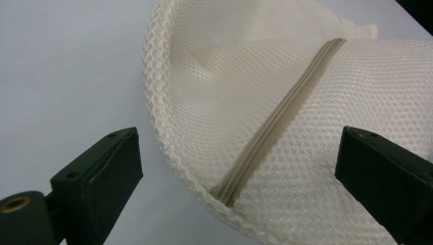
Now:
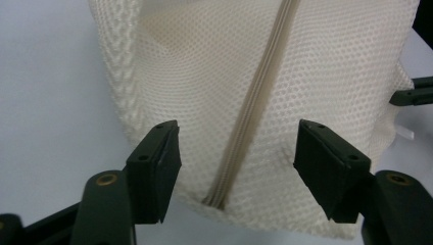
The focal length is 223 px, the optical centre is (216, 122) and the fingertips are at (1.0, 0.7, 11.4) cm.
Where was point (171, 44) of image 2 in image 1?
[216, 72]
